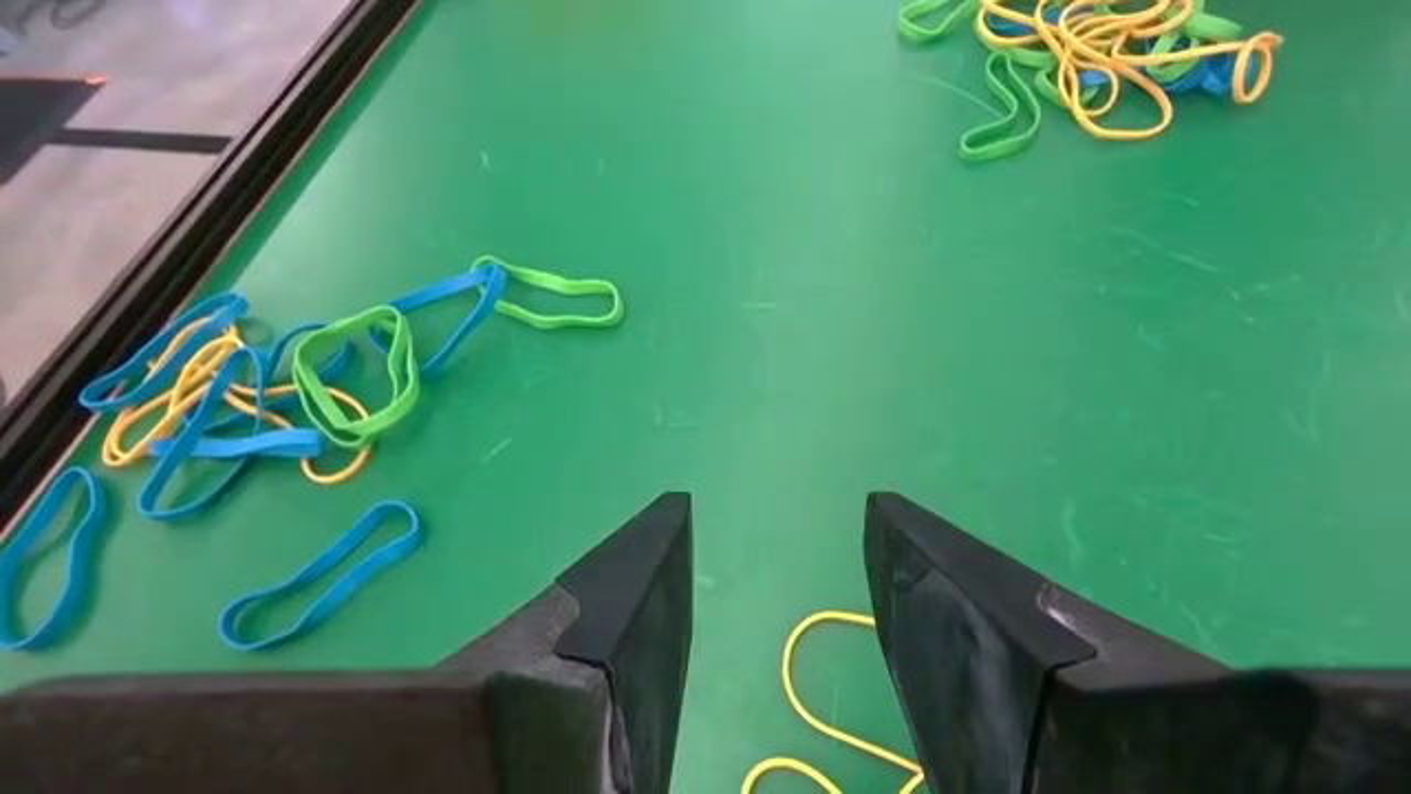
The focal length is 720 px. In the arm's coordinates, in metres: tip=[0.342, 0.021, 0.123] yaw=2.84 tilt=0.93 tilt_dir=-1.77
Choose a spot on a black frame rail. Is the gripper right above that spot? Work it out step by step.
Black frame rail: pixel (40, 417)
Going straight down, the gripper lands at: (806, 695)
Gap right in the image ≈ -0.324 m
Gap up in the image ≈ 0.119 m
Image right, in the arm's axes = (cos(yaw), sin(yaw)) = (cos(2.84), sin(2.84)) = (-0.955, 0.297)
Image up, in the arm's axes = (-sin(yaw), cos(yaw)) = (-0.297, -0.955)
Move = gap right * image right + gap up * image up = -0.324 * (-0.955, 0.297) + 0.119 * (-0.297, -0.955) = (0.274, -0.210) m
Goal = tip + move = (0.342, 0.021) + (0.274, -0.210) = (0.616, -0.189) m
Length of the move = sqrt(0.274^2 + (-0.210)^2) = 0.345 m
Lined up (within 0.02 m)? 0.345 >= 0.02, so no
